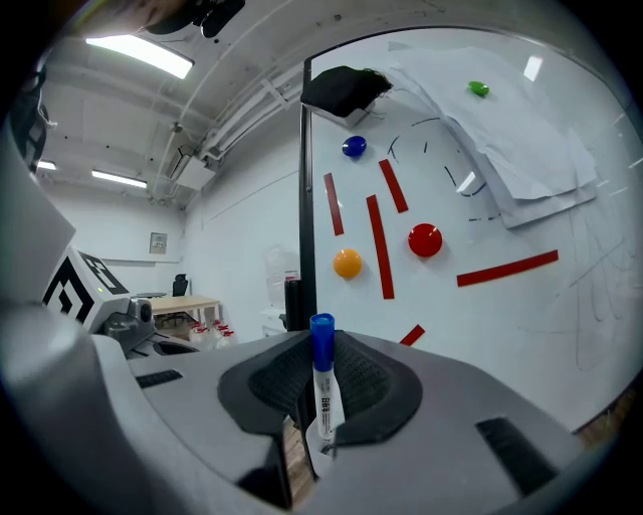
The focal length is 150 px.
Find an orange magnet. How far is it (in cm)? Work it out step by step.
Position in the image: (347, 264)
Edges: (347, 248), (347, 278)
Size in pixels = 278 - 248 = 30 px
Physical size ≈ 2.9 cm
Depth = focal length × physical size / size in pixels = 150 × 2.9 / 30 = 14.5 cm
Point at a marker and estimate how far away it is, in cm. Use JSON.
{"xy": [327, 397], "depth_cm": 10.4}
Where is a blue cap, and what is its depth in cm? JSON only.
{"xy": [323, 324], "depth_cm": 10.0}
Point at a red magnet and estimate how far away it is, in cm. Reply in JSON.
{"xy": [425, 238], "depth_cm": 11.6}
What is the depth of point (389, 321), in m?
0.13
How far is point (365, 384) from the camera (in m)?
0.07
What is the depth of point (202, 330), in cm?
142.7
